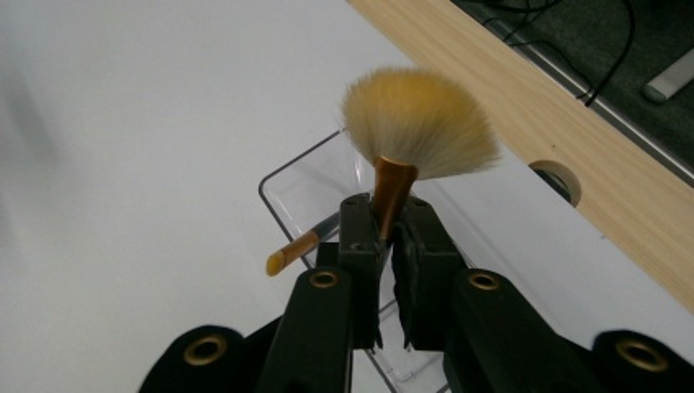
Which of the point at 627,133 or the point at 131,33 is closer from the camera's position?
the point at 131,33

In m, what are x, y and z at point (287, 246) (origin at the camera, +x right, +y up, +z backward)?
(-0.024, -0.020, -0.146)

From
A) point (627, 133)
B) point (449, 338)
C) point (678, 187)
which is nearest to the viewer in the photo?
point (449, 338)

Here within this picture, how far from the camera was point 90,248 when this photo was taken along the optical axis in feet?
0.947

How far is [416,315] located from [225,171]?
260 millimetres

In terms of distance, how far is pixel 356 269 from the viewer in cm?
7.8

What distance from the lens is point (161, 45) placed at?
36.6 centimetres

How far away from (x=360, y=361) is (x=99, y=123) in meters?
0.319

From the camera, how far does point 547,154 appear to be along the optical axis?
1.005ft

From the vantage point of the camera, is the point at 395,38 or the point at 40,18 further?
the point at 40,18

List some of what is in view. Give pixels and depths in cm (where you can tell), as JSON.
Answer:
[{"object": "clear box", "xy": [303, 185]}, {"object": "fluffy tan bristles", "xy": [418, 118], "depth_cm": 8.2}]

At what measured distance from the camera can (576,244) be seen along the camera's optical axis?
25.4 cm

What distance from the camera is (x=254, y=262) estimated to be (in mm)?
270

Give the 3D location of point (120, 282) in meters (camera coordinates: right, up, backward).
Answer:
(-0.176, -0.067, -0.275)

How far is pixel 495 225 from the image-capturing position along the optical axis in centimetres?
26.5

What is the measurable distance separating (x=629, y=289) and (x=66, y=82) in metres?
0.524

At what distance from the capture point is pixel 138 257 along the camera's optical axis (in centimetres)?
28.1

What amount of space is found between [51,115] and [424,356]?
402 mm
